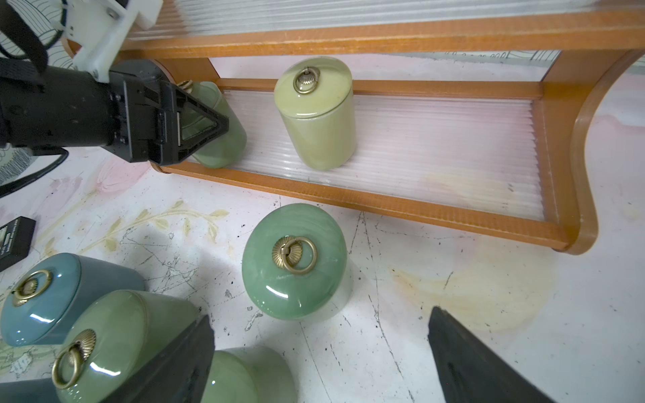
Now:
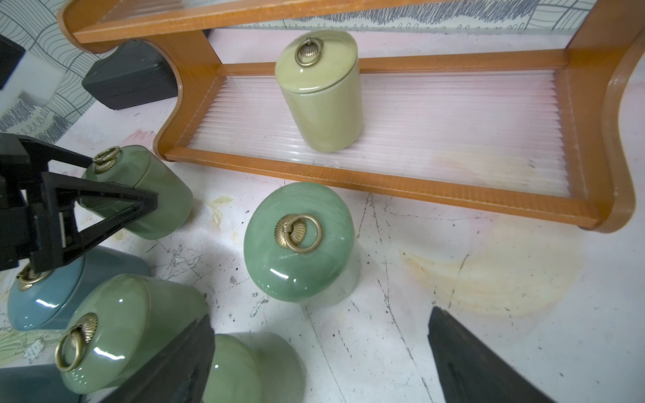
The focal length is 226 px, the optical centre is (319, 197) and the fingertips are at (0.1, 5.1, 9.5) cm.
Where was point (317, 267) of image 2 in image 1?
[312, 287]
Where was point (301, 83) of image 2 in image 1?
[298, 108]
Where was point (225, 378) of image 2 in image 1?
[222, 393]
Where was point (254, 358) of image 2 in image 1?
[250, 373]
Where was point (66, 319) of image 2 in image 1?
[61, 334]
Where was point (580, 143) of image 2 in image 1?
[553, 171]
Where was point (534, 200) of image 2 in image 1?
[512, 222]
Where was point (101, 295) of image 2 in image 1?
[98, 311]
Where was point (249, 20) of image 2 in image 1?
[251, 53]
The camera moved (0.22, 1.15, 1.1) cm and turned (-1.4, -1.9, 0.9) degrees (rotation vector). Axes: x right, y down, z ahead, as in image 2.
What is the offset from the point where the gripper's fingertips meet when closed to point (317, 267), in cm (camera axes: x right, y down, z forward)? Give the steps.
In image 1: (312, 287)
Lens distortion: small, but non-square pixels can throw off triangulation
Depth by eye ~ 13.7 cm
Right of the camera ~ -0.1 cm
Down from the camera ~ 4.0 cm
From the fingertips = (right, down, depth) - fingertips = (-0.1, 4.0, 13.7) - (0.1, 5.1, 9.5) = (-0.2, -1.1, 4.2) cm
Would closing now pinch that exact spot? no
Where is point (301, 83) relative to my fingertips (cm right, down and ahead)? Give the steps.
In image 1: (298, 108)
Lens distortion: small
Without the rotation = (298, 108) rotated by (1.4, 1.9, -0.9) degrees = (304, 102)
Disparity in y = 102 - 83 = 19 px
Pixels from centre = 102 - 197 = -95 px
Depth = (focal length * move down - pixels from centre * move ahead) / disparity = (226 * 1.15 - (-95) * 1.1) / 19 = (259.9 - (-104.5)) / 19 = 364.4 / 19 = 19.2 cm
Right of the camera ~ -1.5 cm
Down from the camera ~ -9.0 cm
From the fingertips = (right, down, depth) - fingertips = (-1.5, -9.0, 19.2) - (0.1, 5.1, 9.5) = (-1.6, -14.1, 9.7) cm
Would closing now pinch that exact spot? no
